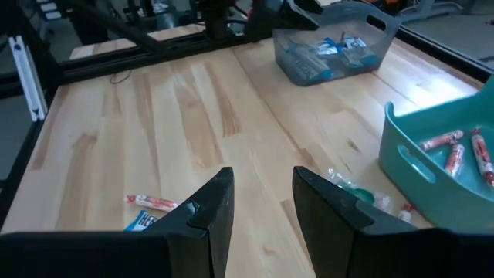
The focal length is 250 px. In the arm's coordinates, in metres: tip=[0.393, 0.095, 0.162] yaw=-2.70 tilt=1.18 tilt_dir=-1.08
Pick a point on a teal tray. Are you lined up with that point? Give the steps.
Teal tray: at (453, 201)
Where the gripper would land if lowered straight down: below the image
Gap right in the image ≈ 0.155 m
Gap up in the image ≈ 0.053 m
Image right, in the arm's axes = (cos(yaw), sin(yaw)) = (cos(-2.70), sin(-2.70)) = (-0.904, -0.427)
Image up, in the arm's axes = (-sin(yaw), cos(yaw)) = (0.427, -0.904)
Move = gap right × image right + gap up × image up = 0.155 × (-0.904, -0.427) + 0.053 × (0.427, -0.904) = (-0.117, -0.114) m
Goal = tip + move = (0.393, 0.095) + (-0.117, -0.114) = (0.276, -0.019) m
Distance to move = √((-0.117)² + (-0.114)²) = 0.163 m
Lined up (within 0.02 m)? 0.163 ≥ 0.02, so no
